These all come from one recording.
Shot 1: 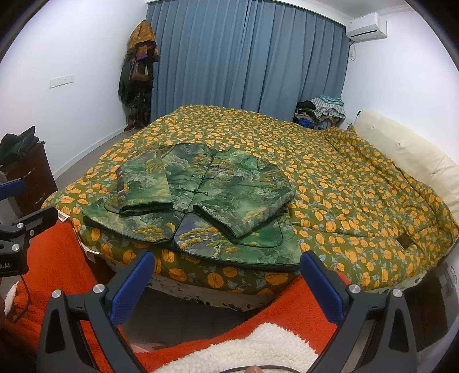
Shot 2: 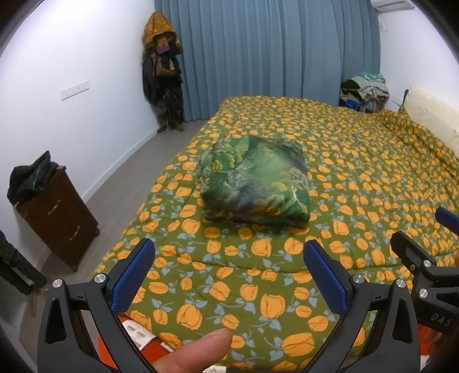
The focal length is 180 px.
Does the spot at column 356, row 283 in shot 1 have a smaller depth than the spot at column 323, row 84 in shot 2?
yes
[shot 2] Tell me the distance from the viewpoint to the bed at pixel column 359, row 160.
24.4 inches
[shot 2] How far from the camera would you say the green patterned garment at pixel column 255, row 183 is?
14.8 inches
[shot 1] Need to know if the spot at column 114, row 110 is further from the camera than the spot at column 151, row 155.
yes
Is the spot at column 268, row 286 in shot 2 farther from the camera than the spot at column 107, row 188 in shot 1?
no
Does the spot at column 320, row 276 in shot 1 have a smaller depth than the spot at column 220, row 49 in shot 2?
yes
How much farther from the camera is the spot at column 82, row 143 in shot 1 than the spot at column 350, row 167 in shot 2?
37.2 inches
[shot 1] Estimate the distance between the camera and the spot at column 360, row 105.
58.3 inches
